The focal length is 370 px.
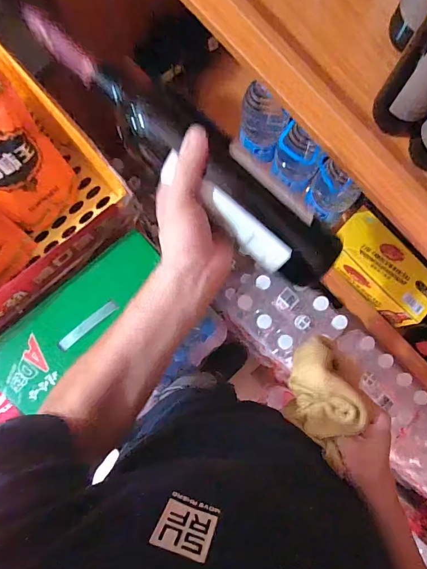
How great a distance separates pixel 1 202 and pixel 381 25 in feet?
2.09

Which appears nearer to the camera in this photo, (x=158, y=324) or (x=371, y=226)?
(x=158, y=324)

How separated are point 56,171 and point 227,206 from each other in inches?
16.61

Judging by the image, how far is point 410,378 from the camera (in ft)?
2.58

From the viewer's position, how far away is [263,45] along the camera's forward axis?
53.6cm

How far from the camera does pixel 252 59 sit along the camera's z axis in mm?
553

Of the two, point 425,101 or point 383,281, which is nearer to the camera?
point 425,101

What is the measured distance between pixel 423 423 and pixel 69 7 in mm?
1109

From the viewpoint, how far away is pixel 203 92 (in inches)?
37.50

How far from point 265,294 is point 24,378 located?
0.47m

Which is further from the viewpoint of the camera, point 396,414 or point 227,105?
point 227,105

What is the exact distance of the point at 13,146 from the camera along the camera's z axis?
59.7 centimetres

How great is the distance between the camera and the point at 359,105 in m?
0.56

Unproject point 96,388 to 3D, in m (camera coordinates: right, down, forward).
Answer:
(-0.102, 0.096, 0.342)

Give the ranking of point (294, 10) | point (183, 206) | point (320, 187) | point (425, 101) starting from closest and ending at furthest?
point (183, 206)
point (425, 101)
point (294, 10)
point (320, 187)

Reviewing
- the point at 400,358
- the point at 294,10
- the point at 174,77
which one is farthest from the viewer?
the point at 174,77

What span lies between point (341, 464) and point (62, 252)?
20.78 inches

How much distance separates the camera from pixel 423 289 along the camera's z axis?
0.73 m

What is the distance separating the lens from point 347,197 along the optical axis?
705 millimetres

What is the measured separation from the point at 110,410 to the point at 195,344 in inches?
21.43

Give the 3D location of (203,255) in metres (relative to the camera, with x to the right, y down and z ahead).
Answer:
(-0.007, -0.023, 0.350)

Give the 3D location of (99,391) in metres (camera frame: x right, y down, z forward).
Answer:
(-0.101, 0.099, 0.342)

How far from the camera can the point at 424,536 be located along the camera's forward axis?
81.8 cm
